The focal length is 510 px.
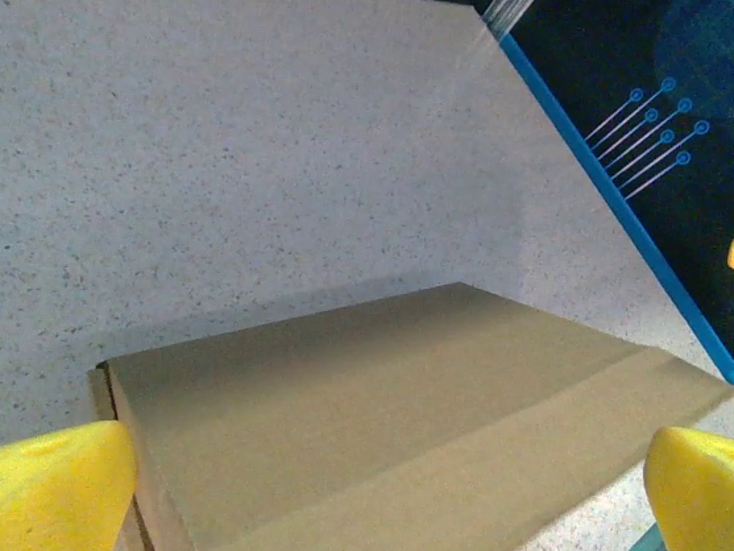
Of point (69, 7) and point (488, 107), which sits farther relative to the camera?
point (488, 107)

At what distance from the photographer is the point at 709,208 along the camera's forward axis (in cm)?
65.4

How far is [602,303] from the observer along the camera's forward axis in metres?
0.58

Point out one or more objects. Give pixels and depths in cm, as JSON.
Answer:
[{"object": "box", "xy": [407, 423], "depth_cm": 22.3}]

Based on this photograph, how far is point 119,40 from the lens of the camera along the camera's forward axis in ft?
1.50

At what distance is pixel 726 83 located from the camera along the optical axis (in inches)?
24.05

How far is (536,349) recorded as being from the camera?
294 millimetres

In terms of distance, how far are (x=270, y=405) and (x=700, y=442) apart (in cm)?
18.7

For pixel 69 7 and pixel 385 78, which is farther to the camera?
pixel 385 78

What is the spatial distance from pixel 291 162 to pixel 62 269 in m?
0.21

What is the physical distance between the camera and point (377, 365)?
27.6 cm

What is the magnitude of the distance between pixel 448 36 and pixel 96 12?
0.46 m

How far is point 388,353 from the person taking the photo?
0.29 m

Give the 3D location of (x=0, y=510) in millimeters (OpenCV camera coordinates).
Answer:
(-46, 29, 65)

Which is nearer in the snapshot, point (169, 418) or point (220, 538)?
point (220, 538)

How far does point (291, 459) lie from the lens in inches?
7.81

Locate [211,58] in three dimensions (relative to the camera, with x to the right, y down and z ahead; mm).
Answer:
(-151, -210, 495)

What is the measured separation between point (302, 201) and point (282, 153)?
2.11 inches
